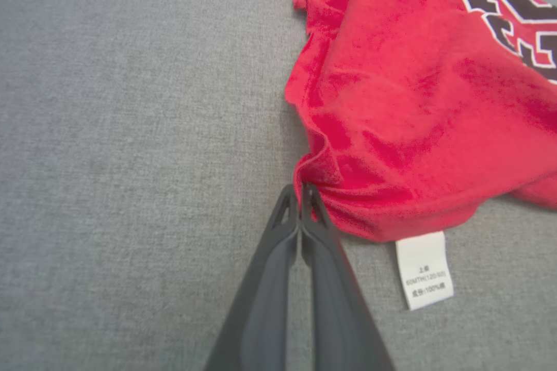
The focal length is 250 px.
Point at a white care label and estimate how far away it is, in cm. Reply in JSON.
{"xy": [423, 269], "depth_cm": 11.9}
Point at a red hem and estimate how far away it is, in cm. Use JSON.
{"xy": [323, 174], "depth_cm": 11.7}
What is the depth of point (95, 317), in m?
0.09
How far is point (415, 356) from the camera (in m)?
0.11
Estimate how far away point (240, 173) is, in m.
0.13
